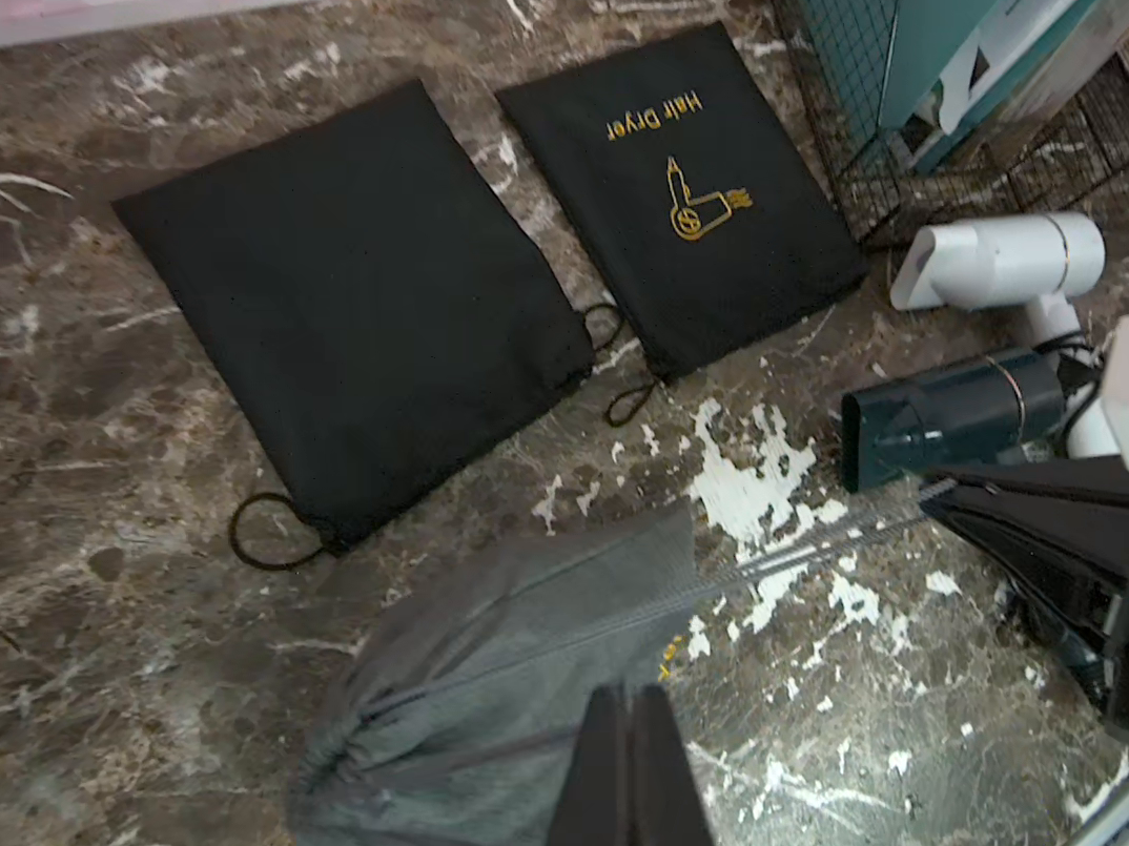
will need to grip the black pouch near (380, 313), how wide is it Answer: Approx. 19.8 cm.
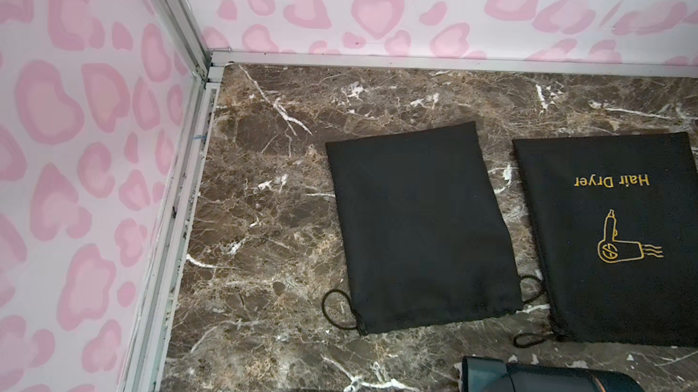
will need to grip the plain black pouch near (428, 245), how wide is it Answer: Approx. 20.1 cm.
